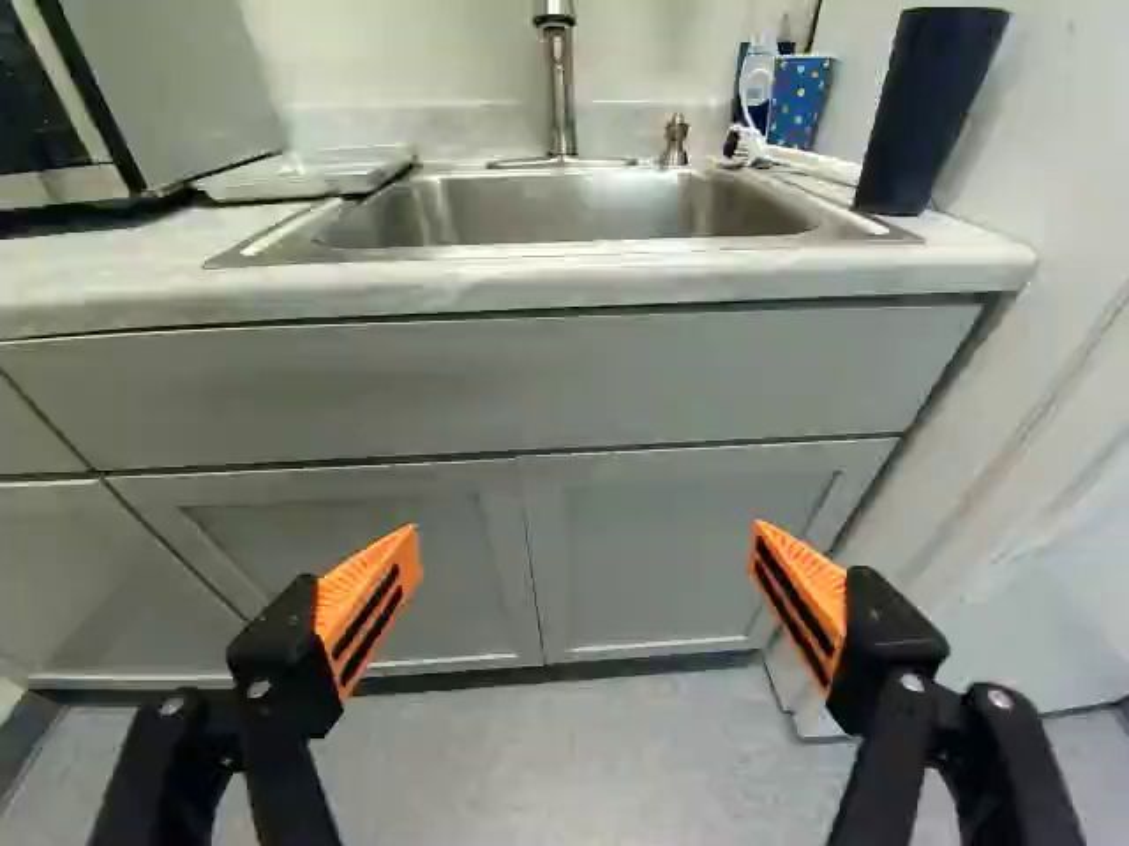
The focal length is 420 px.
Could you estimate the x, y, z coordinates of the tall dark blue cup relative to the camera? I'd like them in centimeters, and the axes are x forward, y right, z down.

[37.7, 32.0, -30.4]

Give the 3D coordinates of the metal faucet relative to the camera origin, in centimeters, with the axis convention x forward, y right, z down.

[65.2, -3.4, -55.1]

